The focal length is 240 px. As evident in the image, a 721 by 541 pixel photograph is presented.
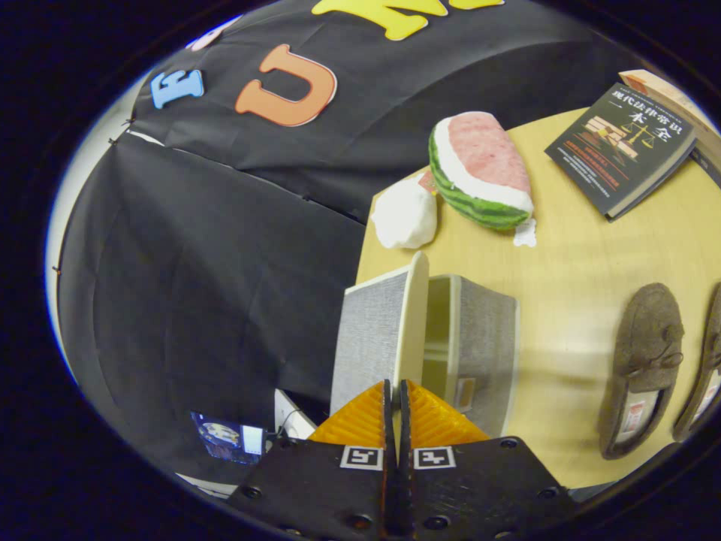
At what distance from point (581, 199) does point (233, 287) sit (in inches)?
43.09

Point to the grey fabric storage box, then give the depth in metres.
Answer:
[479, 338], 0.206 metres

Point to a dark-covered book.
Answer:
(622,146)

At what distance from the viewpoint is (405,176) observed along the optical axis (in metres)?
0.76

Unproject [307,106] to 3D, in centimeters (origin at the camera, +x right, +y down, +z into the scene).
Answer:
(-19.3, -55.6, 54.7)

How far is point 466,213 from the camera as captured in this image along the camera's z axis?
339 millimetres

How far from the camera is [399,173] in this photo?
2.446 ft

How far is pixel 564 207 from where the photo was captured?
0.859 feet

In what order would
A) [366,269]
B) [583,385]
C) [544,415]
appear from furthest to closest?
[366,269] → [544,415] → [583,385]

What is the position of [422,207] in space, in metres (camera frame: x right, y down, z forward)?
(0.112, -0.135, 0.427)

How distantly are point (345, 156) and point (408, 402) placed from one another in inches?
31.80

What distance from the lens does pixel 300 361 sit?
1.02 meters

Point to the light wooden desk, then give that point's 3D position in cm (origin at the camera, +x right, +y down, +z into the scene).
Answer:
(580, 285), at (28.4, 2.2, 21.8)

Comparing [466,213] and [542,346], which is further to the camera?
[466,213]

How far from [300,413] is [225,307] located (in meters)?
0.56

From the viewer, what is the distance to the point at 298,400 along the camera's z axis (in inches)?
39.68

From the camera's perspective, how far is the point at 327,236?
1047mm

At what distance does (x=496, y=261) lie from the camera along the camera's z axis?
35.1 centimetres

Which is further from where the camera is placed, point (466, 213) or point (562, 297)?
point (466, 213)

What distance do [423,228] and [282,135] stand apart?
63.8cm

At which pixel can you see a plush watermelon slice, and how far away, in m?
(482, 170), 0.282 m
